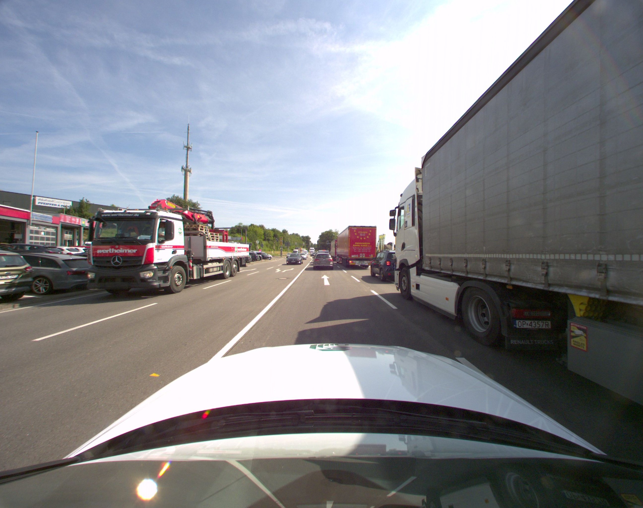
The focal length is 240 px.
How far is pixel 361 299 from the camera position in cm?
774

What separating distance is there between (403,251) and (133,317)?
765 centimetres

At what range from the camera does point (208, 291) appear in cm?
970

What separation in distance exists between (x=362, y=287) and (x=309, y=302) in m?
3.58

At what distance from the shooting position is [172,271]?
30.5 feet

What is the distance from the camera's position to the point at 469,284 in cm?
422

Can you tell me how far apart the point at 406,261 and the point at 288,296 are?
410cm

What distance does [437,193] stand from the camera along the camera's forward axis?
5405 mm

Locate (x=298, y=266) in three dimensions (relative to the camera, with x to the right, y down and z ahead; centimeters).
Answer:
(-309, 147, 2665)

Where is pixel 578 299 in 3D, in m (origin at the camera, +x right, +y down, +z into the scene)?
(2.72, 0.50, 2.58)

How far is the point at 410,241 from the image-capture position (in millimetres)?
7263

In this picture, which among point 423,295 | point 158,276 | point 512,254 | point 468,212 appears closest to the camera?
point 512,254

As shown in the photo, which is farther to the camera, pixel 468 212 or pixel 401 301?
pixel 401 301

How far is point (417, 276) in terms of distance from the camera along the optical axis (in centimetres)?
673

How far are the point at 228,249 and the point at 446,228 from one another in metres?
12.5

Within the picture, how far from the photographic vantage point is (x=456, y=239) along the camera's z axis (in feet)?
15.0

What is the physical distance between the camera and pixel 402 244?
7.89 meters

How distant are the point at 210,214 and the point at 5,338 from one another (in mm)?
11983

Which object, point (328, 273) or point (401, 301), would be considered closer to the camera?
point (401, 301)

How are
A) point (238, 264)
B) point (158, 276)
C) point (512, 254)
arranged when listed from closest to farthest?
1. point (512, 254)
2. point (158, 276)
3. point (238, 264)

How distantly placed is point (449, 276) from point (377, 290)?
392 centimetres

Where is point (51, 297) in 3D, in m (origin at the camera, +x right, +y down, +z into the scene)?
(-9.54, 1.53, 8.37)
